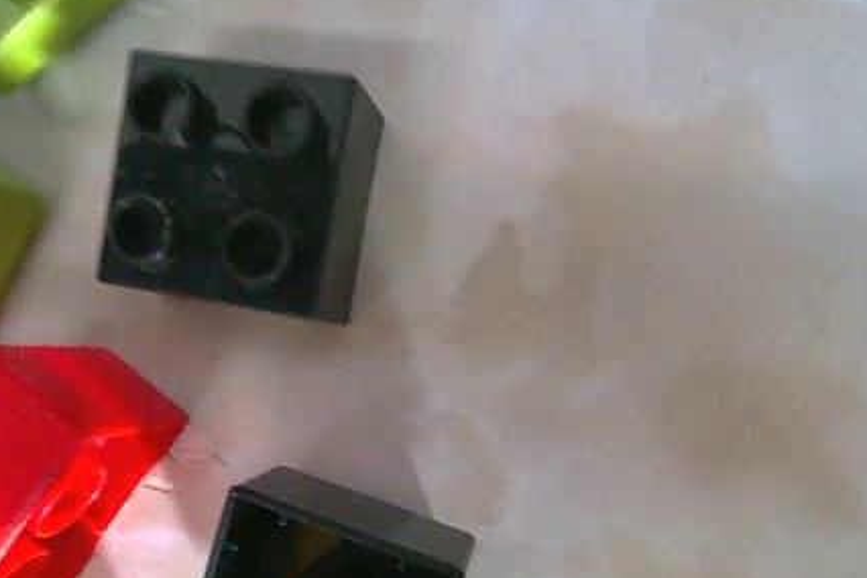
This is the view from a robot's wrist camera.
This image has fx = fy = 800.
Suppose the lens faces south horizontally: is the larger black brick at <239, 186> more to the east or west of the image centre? East.
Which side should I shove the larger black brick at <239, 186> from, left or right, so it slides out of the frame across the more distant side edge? Left.
